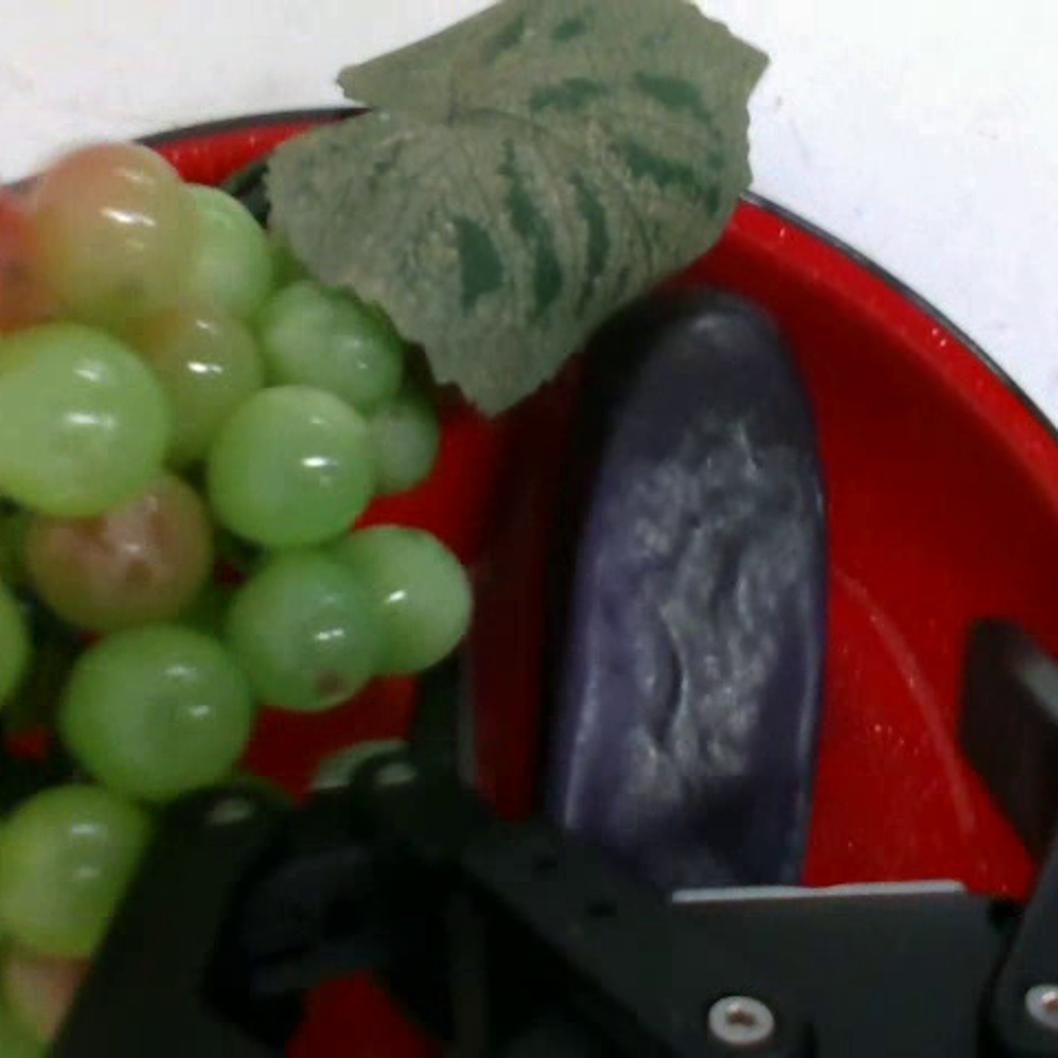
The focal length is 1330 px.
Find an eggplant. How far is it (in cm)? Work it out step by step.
Pixel: (688, 671)
Edges: (565, 581), (824, 596)
Apparent span = √((824 − 565)² + (596 − 581)²) = 259 px
Physical span ≈ 3.8 cm
Depth = focal length × physical span / apparent span = 1330 × 3.8 / 259 = 19.5 cm
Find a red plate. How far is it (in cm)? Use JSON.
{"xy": [968, 516], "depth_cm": 22.7}
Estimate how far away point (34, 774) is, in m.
0.160
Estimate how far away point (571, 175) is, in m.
0.186
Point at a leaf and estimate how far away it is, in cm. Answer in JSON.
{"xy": [547, 159], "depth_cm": 18.6}
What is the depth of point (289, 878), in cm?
13.4
